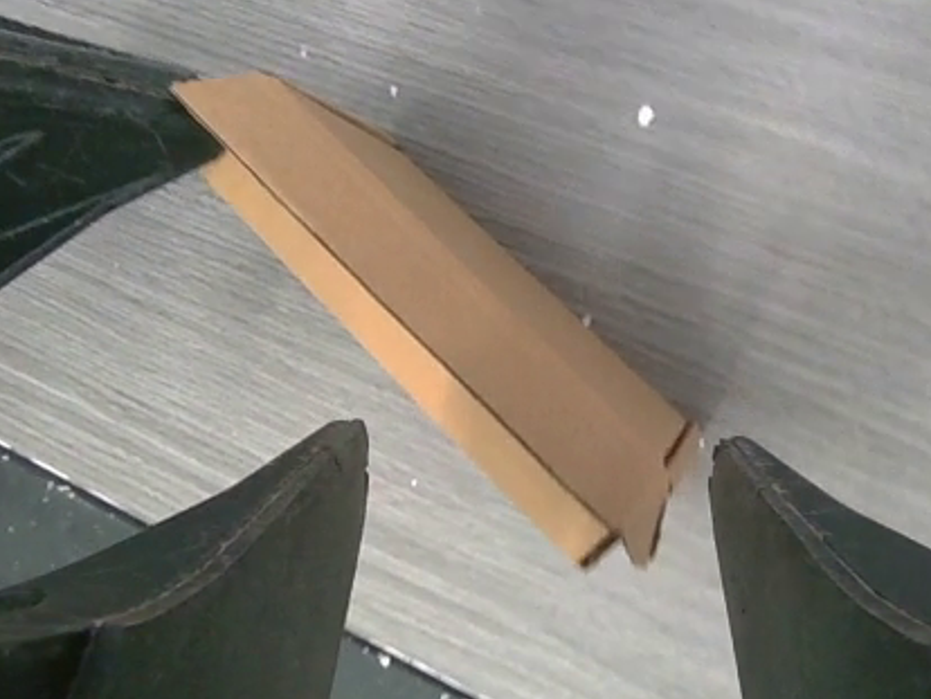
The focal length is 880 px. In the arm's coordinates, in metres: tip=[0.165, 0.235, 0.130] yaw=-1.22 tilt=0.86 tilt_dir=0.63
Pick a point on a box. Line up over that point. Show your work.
Box: at (552, 414)
Spot straight below the gripper: (581, 429)
Error right in the image: about -0.005 m
Error up in the image: about 0.003 m
Image right, in the arm's axes = (cos(yaw), sin(yaw)) = (cos(-1.22), sin(-1.22)) = (0.344, -0.939)
Image up, in the arm's axes = (-sin(yaw), cos(yaw)) = (0.939, 0.344)
Move = error right * image right + error up * image up = -0.005 * (0.344, -0.939) + 0.003 * (0.939, 0.344) = (0.001, 0.006) m
Target = tip + move = (0.165, 0.235) + (0.001, 0.006) = (0.166, 0.241) m
Distance to move = sqrt(0.001^2 + 0.006^2) = 0.006 m
Lined up before moving (within 0.02 m)? 0.006 < 0.02, so yes
